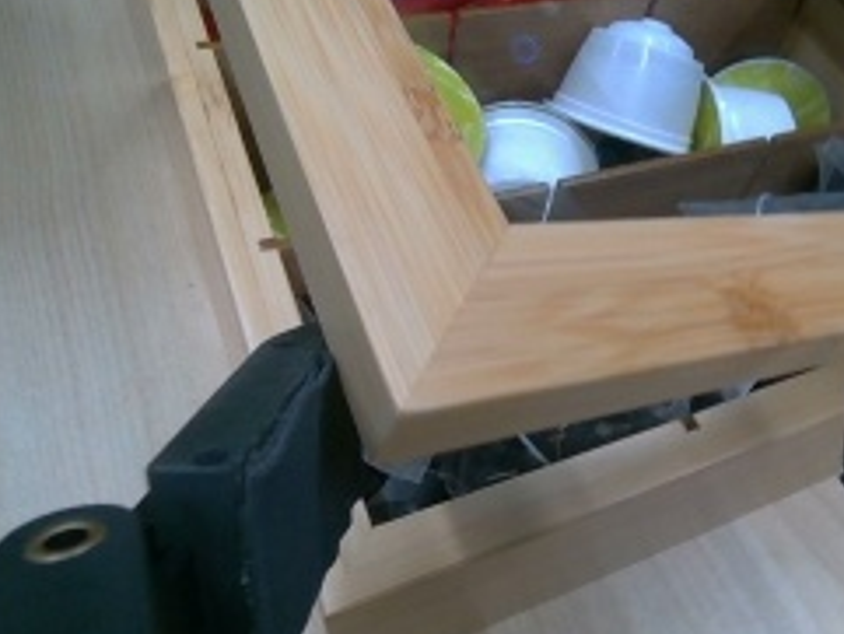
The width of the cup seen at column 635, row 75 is 4.0 centimeters.
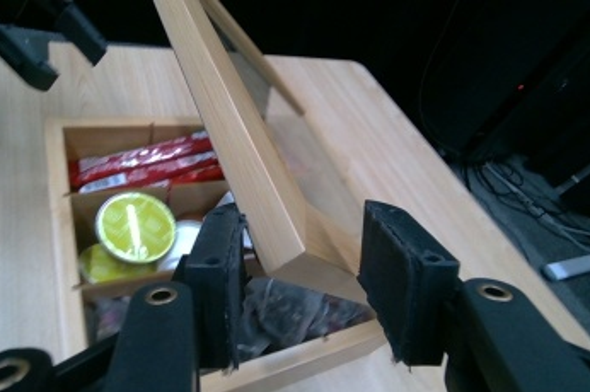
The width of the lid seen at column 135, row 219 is 5.2 centimeters.
